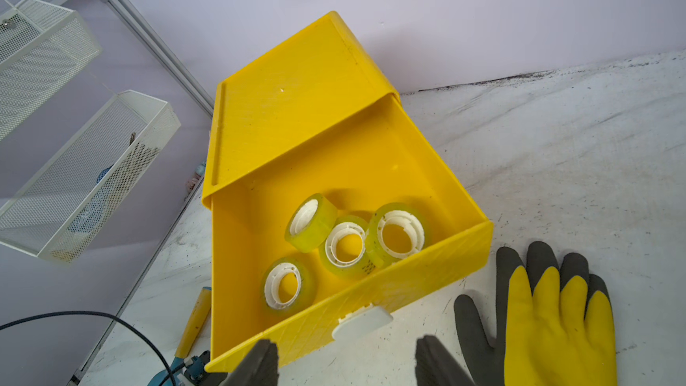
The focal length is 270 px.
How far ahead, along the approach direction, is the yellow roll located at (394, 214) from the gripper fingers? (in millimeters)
Around 113 millimeters to go.
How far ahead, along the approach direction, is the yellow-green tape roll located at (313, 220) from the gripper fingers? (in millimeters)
Around 123 millimeters to go.
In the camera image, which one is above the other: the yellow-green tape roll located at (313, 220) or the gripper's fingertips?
The yellow-green tape roll located at (313, 220) appears above the gripper's fingertips in the camera image.
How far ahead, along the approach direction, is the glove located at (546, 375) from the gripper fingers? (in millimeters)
Around 82 millimeters to go.
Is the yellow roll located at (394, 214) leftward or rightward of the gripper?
Right!
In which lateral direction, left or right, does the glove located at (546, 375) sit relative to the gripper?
I'd say right.
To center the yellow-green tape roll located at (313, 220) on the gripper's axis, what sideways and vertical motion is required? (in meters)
It's 0.027 meters left and 0.022 meters down.
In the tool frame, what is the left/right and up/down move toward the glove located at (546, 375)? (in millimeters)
Move the gripper 176 millimeters right and 143 millimeters down.
